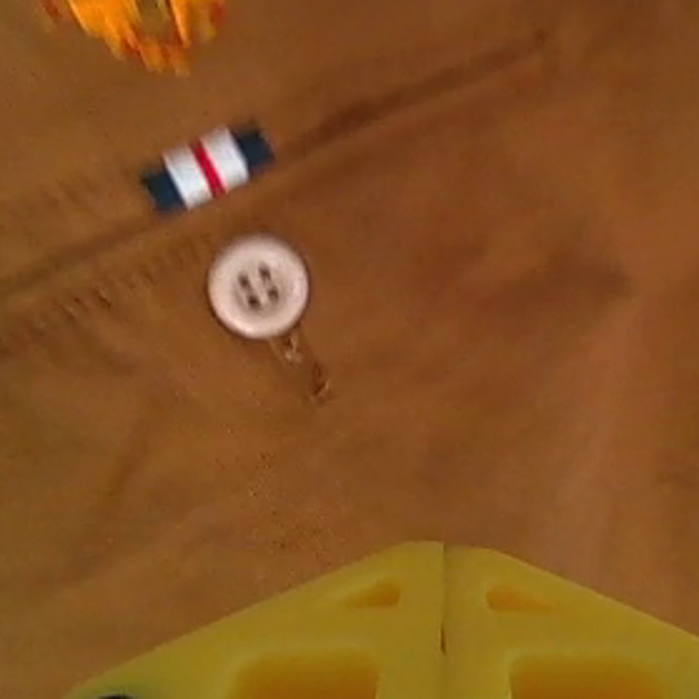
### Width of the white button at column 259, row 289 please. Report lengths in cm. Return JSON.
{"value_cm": 1.9}

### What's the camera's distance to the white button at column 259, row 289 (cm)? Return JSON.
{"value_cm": 18.3}

